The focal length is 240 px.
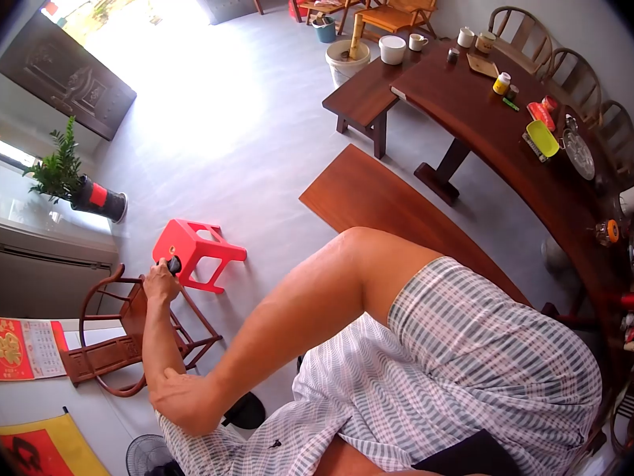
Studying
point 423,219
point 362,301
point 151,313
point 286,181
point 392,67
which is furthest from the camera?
point 286,181

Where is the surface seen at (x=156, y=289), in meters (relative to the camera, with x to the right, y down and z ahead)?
(-0.375, 0.119, 0.469)

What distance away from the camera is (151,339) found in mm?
368

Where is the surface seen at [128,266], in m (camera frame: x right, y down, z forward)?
(-1.903, 0.275, 1.912)

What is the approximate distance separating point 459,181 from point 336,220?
893 mm

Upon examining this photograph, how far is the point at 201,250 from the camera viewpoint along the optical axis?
1.19 meters

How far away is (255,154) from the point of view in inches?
66.72

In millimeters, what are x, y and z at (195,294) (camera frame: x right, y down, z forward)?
(-848, 387, 1516)

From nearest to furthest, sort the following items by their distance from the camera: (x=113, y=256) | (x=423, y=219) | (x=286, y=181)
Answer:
(x=423, y=219) → (x=286, y=181) → (x=113, y=256)

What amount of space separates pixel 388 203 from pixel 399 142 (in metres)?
0.96

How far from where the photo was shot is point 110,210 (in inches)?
68.26

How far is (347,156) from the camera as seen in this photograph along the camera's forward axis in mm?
1071

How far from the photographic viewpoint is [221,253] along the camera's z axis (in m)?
1.31

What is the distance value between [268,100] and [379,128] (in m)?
1.00

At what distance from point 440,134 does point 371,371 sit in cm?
189.4

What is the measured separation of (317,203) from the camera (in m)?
1.02

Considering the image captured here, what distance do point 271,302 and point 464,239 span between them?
0.99 m

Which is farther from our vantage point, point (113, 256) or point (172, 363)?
point (113, 256)

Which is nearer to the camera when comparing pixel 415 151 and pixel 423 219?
pixel 423 219

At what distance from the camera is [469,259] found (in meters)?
0.95

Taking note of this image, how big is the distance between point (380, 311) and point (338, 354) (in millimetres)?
157

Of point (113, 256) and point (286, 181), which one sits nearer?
point (286, 181)

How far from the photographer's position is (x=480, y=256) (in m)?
0.94
